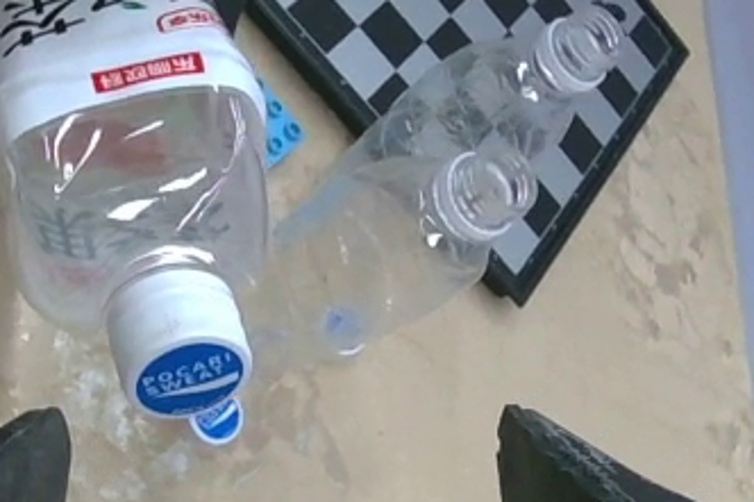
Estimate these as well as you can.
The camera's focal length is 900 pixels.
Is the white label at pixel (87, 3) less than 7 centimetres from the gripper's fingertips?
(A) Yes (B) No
(B)
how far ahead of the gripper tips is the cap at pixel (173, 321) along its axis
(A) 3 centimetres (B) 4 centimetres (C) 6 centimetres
(B)
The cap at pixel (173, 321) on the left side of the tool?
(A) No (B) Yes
(B)
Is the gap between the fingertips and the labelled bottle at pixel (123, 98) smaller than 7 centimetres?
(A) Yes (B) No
(B)
